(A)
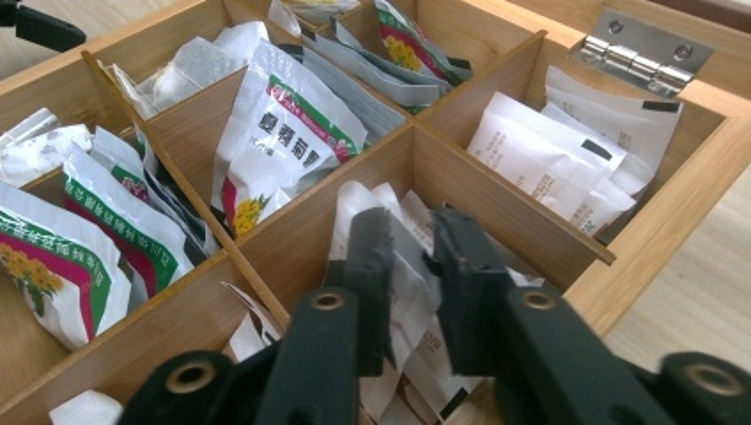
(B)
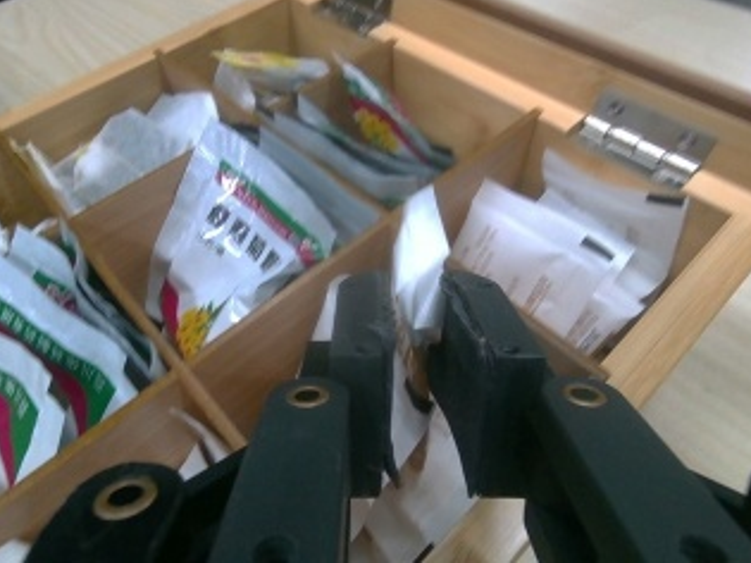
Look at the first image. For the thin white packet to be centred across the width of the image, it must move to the right.
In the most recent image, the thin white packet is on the right.
